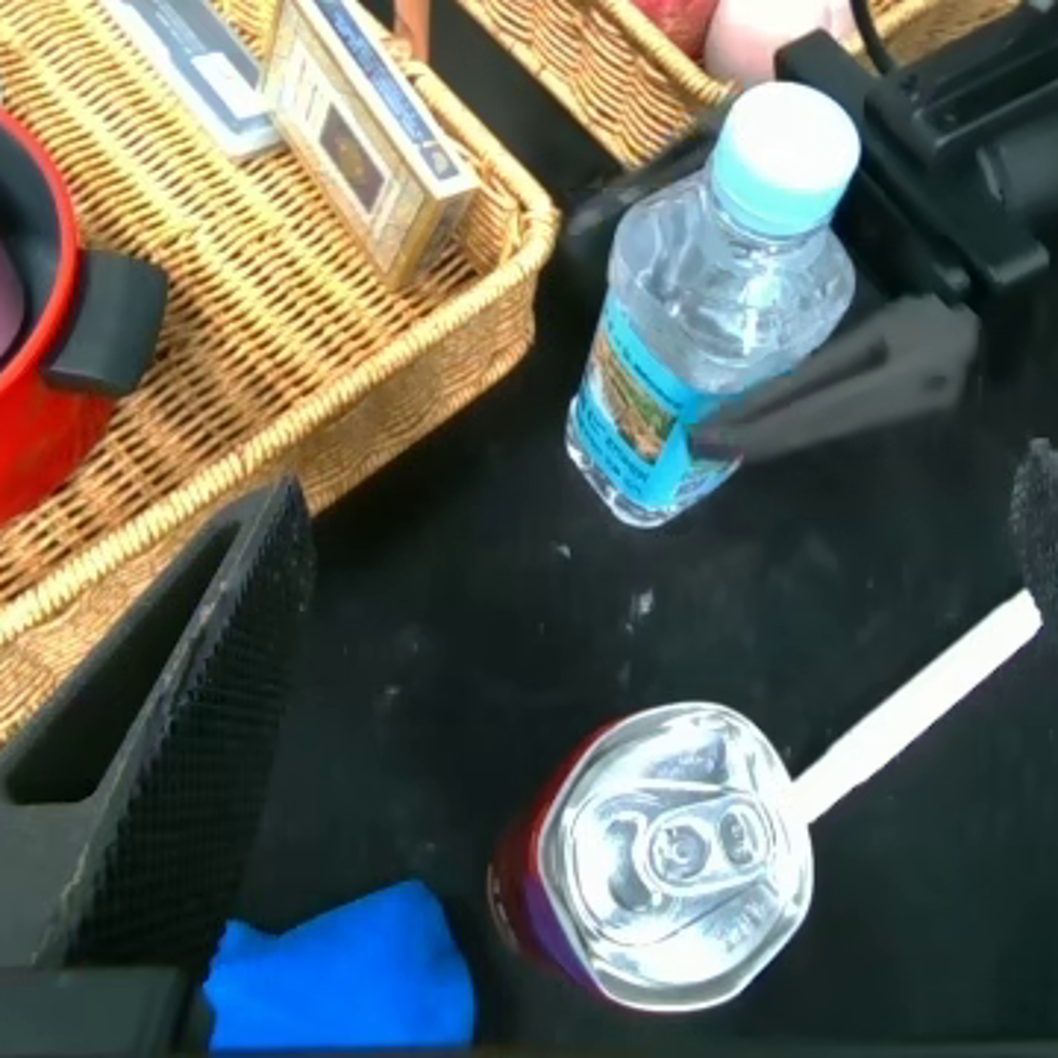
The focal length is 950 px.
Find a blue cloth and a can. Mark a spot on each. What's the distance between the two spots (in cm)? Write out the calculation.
Blue cloth: at (357, 983), depth ≈ 24.9 cm
Can: at (650, 865), depth ≈ 17.3 cm
Gap across the image ≈ 9.3 cm
Depth gap = 24.9 − 17.3 = 7.6 cm
Total distance = √(gap across the image² + depth gap²) = √(9.3² + 7.6²) = 12.0 cm
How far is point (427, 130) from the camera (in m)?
0.327
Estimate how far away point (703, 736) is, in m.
0.185
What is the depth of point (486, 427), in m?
0.366
